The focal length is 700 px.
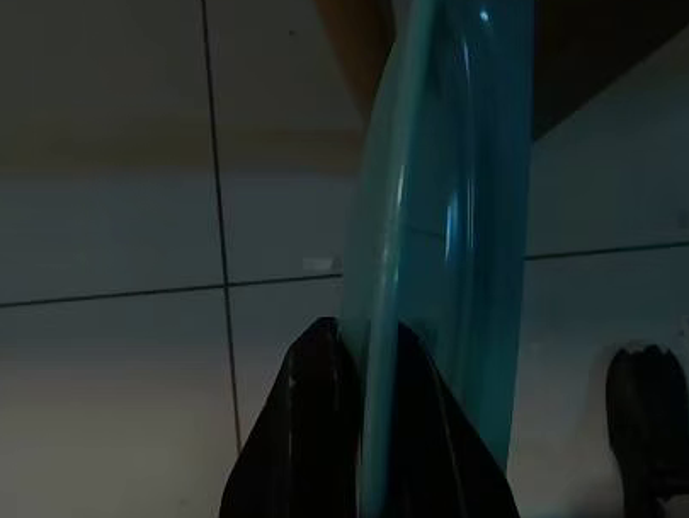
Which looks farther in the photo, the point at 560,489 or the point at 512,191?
the point at 560,489

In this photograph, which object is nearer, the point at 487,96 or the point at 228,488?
the point at 228,488

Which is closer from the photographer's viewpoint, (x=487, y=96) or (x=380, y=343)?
(x=380, y=343)

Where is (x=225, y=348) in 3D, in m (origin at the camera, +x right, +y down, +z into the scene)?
(-0.117, 0.088, 0.668)

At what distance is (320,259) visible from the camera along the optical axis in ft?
2.191

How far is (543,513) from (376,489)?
0.651 metres

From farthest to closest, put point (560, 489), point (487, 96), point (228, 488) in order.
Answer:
point (560, 489)
point (487, 96)
point (228, 488)

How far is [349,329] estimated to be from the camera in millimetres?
94

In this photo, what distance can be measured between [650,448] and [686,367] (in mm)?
90

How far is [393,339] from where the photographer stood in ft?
0.271

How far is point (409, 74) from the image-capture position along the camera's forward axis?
8.7 centimetres

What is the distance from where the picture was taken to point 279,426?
0.080 meters

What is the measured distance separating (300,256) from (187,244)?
0.113 m

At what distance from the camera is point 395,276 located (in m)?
0.083

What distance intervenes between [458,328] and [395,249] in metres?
0.125

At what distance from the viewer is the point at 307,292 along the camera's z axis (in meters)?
0.668

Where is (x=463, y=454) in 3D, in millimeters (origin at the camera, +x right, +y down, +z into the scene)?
(13, 21, 76)

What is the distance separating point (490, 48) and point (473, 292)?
7.2 cm

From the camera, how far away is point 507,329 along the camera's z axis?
212mm

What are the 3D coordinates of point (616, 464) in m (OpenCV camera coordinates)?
(0.255, 0.192, 0.660)

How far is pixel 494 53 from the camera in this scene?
6.74 inches

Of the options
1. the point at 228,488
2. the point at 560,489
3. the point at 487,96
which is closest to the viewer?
the point at 228,488

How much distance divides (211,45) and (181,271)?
0.232 metres
